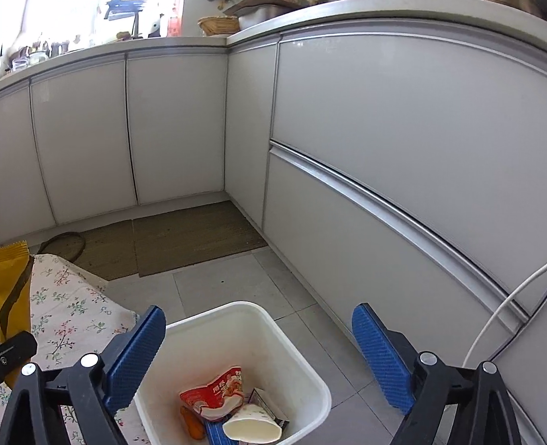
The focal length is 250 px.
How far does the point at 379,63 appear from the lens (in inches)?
12.98

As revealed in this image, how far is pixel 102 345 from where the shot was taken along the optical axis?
0.256 metres

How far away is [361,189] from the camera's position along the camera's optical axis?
17.09 inches

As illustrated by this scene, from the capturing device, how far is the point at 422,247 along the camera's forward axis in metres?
0.339

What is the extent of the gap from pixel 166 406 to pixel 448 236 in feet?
1.767

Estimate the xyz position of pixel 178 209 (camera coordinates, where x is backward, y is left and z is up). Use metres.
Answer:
(-1.080, 0.436, 0.064)

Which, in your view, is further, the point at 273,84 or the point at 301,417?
the point at 273,84

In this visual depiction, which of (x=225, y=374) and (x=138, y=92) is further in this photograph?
(x=138, y=92)

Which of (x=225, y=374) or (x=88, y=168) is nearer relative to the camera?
(x=225, y=374)

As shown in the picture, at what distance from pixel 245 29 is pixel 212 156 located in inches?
22.01

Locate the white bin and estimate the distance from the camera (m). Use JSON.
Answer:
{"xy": [304, 361], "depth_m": 0.287}

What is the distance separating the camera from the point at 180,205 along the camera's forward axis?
1072 mm

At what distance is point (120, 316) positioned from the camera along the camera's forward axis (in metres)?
0.317

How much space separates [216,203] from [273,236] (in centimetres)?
48.7

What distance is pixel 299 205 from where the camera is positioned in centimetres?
63.4

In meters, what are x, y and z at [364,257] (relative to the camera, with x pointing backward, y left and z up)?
(-0.463, -0.180, -0.066)

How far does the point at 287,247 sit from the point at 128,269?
0.550 meters

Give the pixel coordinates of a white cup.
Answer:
[252, 430]

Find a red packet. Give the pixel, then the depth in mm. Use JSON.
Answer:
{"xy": [216, 392], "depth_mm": 394}

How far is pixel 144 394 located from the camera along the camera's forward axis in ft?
0.765
